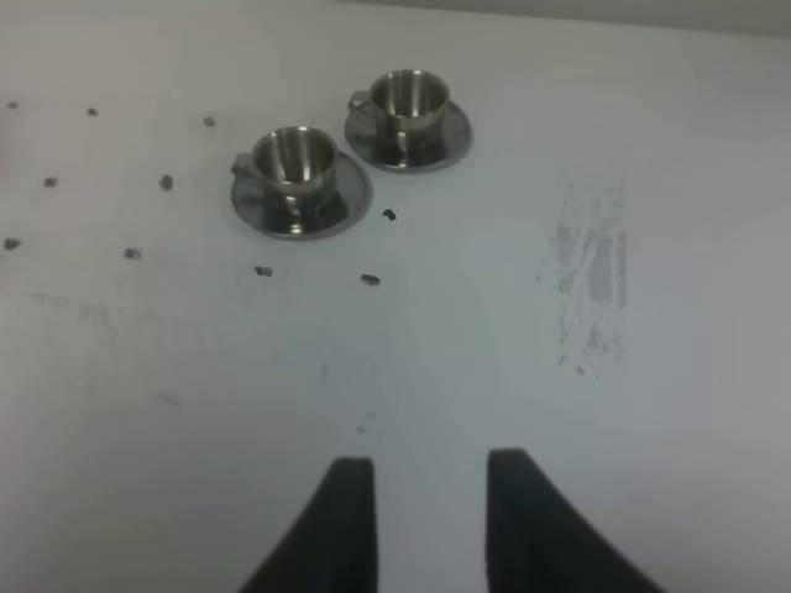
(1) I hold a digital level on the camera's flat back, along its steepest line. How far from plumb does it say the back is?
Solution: about 49°
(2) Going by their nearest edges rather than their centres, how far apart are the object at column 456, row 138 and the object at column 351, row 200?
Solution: about 1.4 cm
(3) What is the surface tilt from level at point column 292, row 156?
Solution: about 51°
